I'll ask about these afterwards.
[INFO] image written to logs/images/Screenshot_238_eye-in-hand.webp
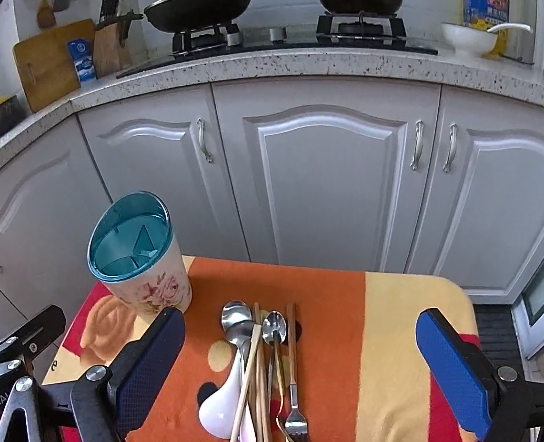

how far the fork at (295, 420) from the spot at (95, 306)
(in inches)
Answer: about 13.9 inches
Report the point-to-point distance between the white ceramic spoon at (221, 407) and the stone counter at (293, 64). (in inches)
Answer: about 20.3 inches
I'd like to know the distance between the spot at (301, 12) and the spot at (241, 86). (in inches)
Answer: about 23.3 inches
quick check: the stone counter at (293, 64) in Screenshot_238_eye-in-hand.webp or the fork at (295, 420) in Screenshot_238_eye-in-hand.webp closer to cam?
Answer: the fork
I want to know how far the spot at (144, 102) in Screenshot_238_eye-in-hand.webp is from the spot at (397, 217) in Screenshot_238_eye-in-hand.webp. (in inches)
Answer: about 25.5 inches
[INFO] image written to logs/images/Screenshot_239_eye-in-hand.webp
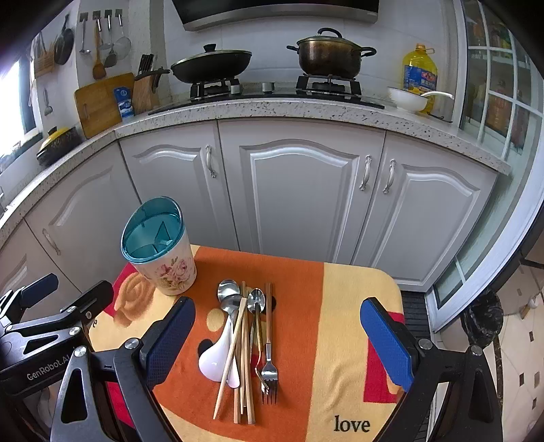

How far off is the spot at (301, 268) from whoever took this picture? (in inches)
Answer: about 15.4 inches
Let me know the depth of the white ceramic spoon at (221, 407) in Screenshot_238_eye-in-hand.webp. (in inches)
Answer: about 10.4 inches
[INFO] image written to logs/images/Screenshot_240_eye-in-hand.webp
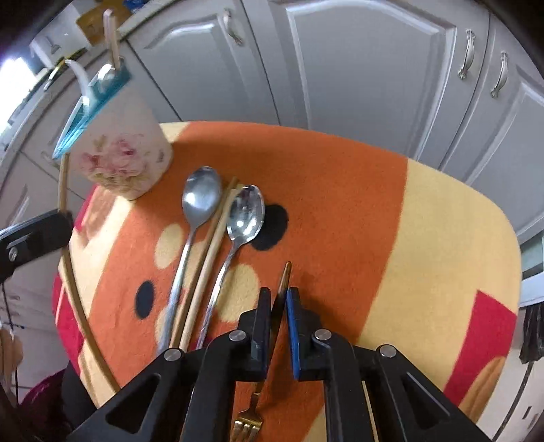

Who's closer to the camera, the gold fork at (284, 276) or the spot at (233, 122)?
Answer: the gold fork at (284, 276)
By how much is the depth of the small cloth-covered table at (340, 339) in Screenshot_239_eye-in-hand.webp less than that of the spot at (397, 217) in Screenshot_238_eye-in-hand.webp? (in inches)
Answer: 13.8 inches
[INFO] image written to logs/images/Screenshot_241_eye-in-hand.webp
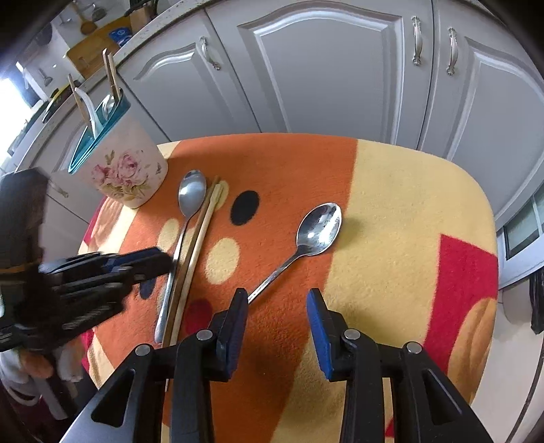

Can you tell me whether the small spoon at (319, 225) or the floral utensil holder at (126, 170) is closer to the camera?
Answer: the small spoon
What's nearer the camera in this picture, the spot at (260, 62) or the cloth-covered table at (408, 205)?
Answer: the cloth-covered table at (408, 205)
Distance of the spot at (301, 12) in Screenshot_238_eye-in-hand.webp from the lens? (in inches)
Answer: about 33.3 inches
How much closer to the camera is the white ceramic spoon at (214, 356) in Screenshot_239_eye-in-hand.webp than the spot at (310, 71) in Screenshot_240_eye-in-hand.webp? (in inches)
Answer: 2.5 inches
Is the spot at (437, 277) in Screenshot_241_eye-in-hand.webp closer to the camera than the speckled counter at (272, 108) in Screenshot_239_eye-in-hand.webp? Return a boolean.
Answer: true
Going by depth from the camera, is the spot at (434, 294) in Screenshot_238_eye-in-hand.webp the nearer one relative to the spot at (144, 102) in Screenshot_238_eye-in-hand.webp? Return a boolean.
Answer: true
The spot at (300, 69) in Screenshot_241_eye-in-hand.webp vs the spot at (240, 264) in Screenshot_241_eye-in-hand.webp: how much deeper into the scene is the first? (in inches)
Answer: about 6.7 inches
